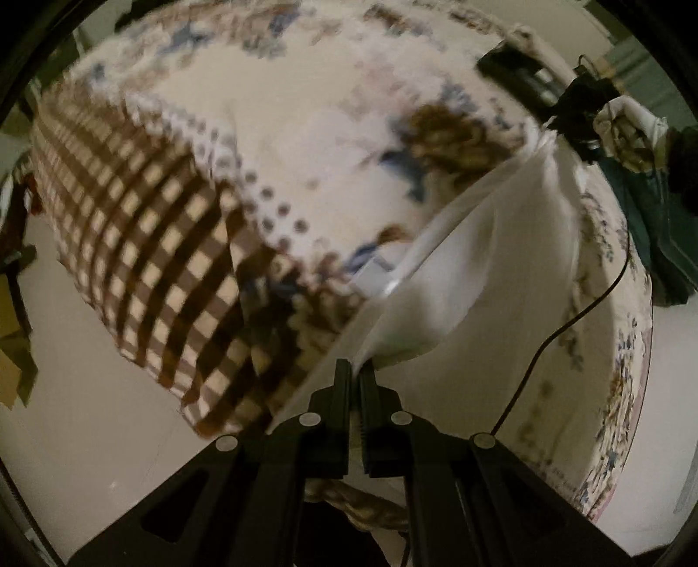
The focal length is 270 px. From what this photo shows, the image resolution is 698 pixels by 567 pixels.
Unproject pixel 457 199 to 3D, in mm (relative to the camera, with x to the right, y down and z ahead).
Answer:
(105, -92, 235)

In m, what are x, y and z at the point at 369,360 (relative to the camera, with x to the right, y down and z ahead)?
(0.009, 0.031, 0.120)

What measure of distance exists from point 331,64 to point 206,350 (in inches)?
13.00

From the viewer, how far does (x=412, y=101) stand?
0.25 m

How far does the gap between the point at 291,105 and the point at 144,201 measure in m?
0.16

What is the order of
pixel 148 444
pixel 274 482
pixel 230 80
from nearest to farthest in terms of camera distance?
1. pixel 274 482
2. pixel 230 80
3. pixel 148 444

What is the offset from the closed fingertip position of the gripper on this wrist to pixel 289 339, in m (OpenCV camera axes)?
(-0.041, -0.004, 0.045)

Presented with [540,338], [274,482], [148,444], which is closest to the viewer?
[274,482]

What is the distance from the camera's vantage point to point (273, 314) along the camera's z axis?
0.17m

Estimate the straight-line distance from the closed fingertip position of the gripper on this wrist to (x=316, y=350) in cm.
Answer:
5.5

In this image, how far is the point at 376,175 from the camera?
0.709ft

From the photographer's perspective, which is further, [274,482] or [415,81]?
[415,81]

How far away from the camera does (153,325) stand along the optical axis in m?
0.16

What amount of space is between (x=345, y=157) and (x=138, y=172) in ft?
0.61

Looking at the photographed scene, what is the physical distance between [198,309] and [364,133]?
211 mm

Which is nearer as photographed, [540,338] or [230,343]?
[230,343]

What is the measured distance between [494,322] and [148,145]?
361 mm

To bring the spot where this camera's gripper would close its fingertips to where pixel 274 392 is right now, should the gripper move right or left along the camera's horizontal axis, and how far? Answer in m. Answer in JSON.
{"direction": "left", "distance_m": 0.052}

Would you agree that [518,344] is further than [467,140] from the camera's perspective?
No

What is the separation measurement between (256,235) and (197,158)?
92 mm

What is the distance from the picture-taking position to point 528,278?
0.24 m

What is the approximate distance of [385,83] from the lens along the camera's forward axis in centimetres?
24.8

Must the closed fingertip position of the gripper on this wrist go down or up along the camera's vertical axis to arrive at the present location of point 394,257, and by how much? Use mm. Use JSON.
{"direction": "up", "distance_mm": 63}

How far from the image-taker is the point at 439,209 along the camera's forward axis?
0.23 m

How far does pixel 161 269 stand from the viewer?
161 mm

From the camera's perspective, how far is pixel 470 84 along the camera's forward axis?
31.0 centimetres

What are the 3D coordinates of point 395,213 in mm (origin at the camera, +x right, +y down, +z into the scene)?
(37, -67, 214)
